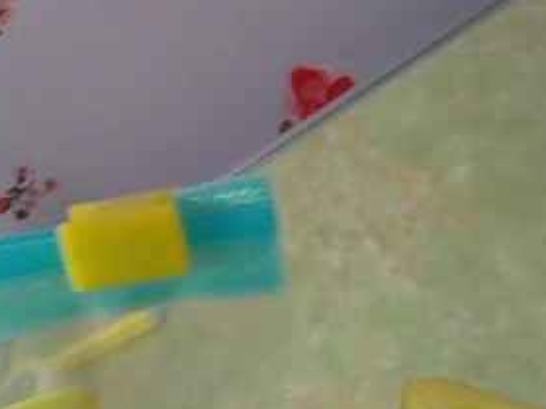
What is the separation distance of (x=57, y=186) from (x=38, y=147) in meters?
0.045

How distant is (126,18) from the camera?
0.623 m

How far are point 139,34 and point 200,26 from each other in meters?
0.052

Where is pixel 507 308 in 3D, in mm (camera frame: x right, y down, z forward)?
(114, 50, 386)

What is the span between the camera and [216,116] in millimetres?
687

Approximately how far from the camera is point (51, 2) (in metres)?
0.607

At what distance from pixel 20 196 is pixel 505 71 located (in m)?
0.450

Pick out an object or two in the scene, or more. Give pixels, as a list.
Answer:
- yellow slider (122, 241)

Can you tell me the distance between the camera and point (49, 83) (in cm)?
64.8

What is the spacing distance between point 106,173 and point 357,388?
37.8 cm

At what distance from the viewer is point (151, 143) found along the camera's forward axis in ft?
2.281

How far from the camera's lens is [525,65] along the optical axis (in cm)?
49.6

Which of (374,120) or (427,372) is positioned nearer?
(427,372)

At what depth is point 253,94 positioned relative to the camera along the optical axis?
2.226 ft

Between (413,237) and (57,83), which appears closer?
(413,237)

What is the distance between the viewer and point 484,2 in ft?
2.141

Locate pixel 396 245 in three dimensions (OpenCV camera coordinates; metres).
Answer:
(0.072, 0.023, 0.460)

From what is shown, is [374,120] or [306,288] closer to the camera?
[306,288]
